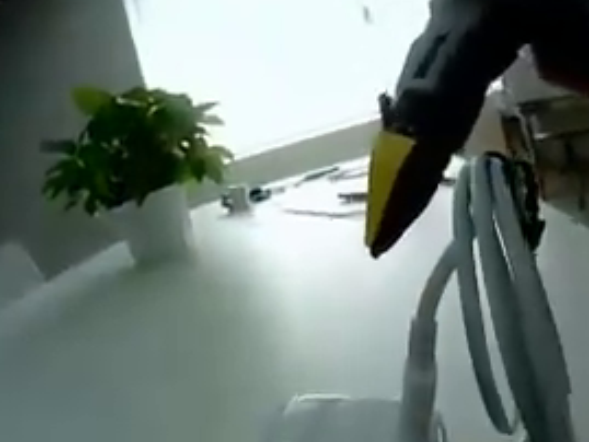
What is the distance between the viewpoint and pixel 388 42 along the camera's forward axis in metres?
2.155

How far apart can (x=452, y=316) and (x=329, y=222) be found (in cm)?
42.1

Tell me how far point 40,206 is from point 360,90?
194.1 centimetres

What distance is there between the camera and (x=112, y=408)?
297 mm

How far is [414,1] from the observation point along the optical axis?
82.51 inches

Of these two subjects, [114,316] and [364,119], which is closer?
[114,316]

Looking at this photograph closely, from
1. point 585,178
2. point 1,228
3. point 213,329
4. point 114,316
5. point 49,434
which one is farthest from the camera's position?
point 1,228

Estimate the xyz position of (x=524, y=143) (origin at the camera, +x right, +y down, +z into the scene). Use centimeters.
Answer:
(107.5, -39.2, 198.1)

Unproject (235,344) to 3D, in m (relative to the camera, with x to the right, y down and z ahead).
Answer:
(-0.046, 0.095, 0.346)

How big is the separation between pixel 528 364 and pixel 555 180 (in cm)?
222.2

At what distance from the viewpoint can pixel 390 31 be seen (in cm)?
214.4

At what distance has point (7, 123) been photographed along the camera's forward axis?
7.974 ft

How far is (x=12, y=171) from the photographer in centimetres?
248.0

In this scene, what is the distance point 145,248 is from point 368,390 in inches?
26.72

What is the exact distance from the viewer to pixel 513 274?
0.210 ft

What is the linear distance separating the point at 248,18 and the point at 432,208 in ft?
6.484

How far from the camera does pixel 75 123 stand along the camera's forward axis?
238.8 cm

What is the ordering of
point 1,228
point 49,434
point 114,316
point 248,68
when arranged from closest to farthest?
point 49,434, point 114,316, point 248,68, point 1,228

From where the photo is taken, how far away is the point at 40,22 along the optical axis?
229.9 cm

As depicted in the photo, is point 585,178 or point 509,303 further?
point 585,178

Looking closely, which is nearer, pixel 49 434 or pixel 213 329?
pixel 49 434

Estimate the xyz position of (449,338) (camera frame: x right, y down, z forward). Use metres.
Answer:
(0.091, 0.067, 0.254)

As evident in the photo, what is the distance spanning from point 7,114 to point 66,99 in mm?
474
